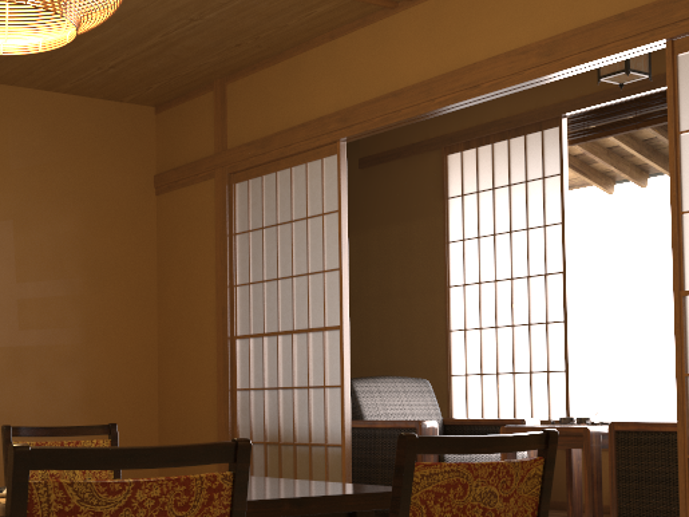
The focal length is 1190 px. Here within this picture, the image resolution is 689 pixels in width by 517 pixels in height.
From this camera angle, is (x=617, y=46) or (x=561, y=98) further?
(x=561, y=98)

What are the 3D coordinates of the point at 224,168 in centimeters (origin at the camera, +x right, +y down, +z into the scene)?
(-69, -52, 683)

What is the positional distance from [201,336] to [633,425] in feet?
9.22

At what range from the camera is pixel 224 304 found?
6741 mm

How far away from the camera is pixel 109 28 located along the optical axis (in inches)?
234

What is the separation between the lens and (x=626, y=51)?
472 cm

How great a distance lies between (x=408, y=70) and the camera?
5.67 m

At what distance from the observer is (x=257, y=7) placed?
573 centimetres

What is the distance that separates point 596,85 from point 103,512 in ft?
17.7

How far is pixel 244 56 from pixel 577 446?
272 centimetres

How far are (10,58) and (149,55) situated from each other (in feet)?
2.47

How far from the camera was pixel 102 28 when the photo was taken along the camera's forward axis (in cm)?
594

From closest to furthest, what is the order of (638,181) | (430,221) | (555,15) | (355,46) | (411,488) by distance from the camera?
(411,488), (555,15), (355,46), (430,221), (638,181)

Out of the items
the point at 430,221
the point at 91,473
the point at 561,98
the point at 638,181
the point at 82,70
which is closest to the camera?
the point at 91,473

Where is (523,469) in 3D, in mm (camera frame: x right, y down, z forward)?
(412, 487, 2767)

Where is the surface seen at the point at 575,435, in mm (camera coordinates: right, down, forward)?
(1047, 810, 5495)

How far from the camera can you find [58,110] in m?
7.06

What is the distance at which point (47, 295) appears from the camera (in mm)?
6876

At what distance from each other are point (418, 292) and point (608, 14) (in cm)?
345

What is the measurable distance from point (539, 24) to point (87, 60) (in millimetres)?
2600

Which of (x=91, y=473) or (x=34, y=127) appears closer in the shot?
(x=91, y=473)

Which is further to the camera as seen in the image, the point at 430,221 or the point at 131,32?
the point at 430,221

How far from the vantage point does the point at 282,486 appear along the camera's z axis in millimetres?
3646
